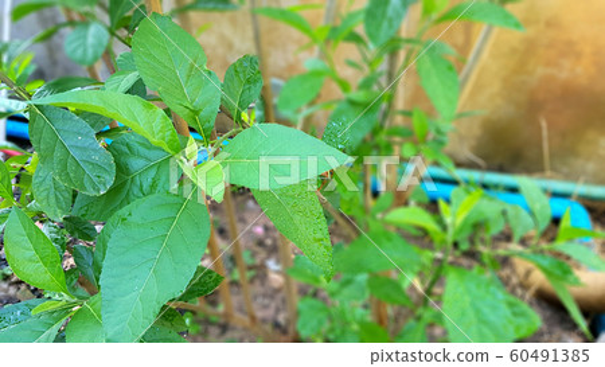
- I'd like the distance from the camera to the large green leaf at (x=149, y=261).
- 57.0 cm
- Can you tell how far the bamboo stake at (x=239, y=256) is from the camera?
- 116.3 cm
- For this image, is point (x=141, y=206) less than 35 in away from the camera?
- yep
